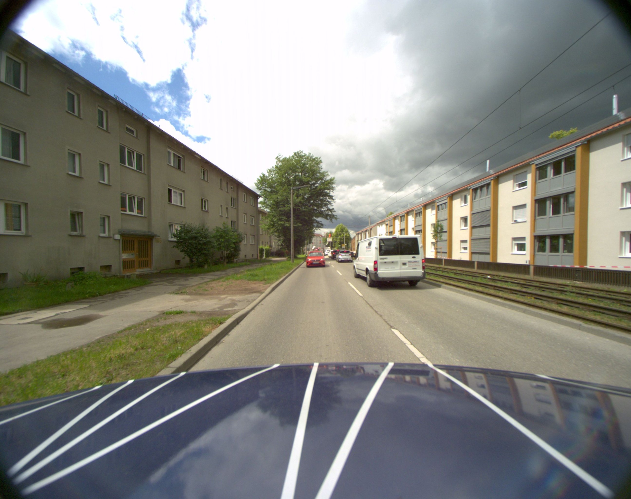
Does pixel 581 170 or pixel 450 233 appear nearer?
pixel 581 170

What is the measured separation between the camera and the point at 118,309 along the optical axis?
20.9 feet

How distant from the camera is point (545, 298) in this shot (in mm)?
7861

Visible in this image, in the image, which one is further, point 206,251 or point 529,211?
point 529,211

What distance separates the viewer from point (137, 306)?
663cm

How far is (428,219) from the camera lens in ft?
110

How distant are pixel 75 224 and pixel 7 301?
4.44 meters

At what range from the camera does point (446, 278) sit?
12.9 m

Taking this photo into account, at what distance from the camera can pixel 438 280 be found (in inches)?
489

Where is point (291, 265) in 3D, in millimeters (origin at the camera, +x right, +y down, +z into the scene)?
(-2173, 1175, 19069)

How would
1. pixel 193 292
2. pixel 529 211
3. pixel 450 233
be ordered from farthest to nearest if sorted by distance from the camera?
1. pixel 450 233
2. pixel 529 211
3. pixel 193 292

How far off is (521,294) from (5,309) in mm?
16408

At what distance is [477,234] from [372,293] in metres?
20.4

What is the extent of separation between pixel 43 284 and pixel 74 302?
3690mm

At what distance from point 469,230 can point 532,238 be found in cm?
785

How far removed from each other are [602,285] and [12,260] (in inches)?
863

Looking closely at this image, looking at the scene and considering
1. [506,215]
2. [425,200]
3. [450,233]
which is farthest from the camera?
[425,200]

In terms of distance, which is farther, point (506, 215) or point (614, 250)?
point (506, 215)

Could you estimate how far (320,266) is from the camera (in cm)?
2233

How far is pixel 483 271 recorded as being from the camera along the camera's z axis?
580 inches

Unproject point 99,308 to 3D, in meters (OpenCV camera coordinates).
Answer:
(-6.31, 1.65, 6.43)

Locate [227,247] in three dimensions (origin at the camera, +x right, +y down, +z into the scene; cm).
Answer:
(-730, -37, 1823)

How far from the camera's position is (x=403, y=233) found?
42347mm
